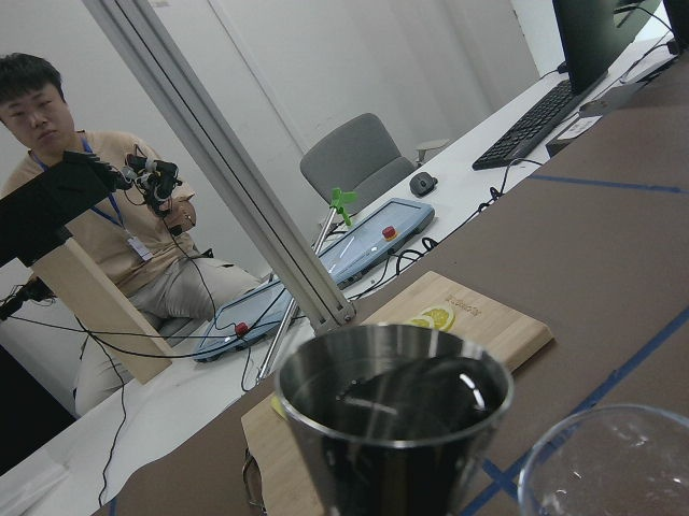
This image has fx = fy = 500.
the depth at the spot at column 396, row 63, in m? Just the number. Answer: 2.79
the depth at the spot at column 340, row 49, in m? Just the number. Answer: 2.66
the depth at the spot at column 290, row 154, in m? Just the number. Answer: 2.66
